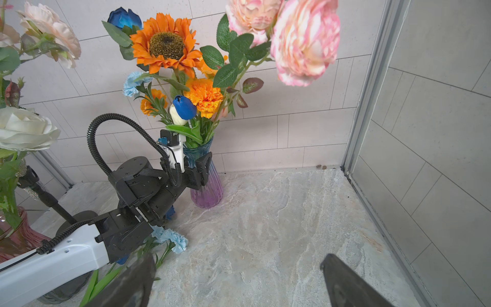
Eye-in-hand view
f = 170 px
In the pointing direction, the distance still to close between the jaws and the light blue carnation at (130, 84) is 27.1 centimetres.
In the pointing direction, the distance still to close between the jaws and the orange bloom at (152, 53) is 22.7 centimetres.
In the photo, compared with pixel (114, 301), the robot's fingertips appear higher.
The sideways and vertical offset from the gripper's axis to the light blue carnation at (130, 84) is 20.0 centimetres left and 6.3 centimetres up.
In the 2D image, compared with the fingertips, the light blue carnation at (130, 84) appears higher.
